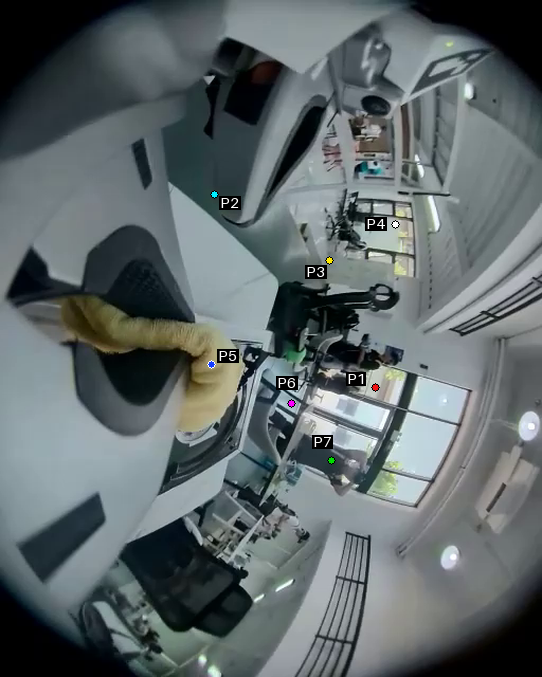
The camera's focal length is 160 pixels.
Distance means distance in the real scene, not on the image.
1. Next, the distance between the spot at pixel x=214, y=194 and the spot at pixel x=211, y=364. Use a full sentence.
Between the spot at pixel x=214, y=194 and the spot at pixel x=211, y=364, the distance is 0.10 meters.
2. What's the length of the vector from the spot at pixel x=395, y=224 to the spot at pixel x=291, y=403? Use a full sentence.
The spot at pixel x=395, y=224 and the spot at pixel x=291, y=403 are 6.27 meters apart.
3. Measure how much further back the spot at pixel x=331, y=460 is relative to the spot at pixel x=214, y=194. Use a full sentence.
Relative to the spot at pixel x=214, y=194, the spot at pixel x=331, y=460 is further back by 1.48 meters.
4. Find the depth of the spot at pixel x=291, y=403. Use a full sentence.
Along the camera's viewing axis, the spot at pixel x=291, y=403 is 3.51 meters out.
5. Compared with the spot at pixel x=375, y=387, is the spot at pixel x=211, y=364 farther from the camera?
No.
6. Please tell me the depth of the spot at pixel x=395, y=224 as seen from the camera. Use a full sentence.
From the look of it, the spot at pixel x=395, y=224 is 3.77 meters from the camera.
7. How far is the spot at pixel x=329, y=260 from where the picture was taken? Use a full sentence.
Along the camera's viewing axis, the spot at pixel x=329, y=260 is 4.03 meters out.
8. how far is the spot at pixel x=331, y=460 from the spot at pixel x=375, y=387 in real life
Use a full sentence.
The real-world distance between the spot at pixel x=375, y=387 and the spot at pixel x=331, y=460 is approximately 2.76 meters.
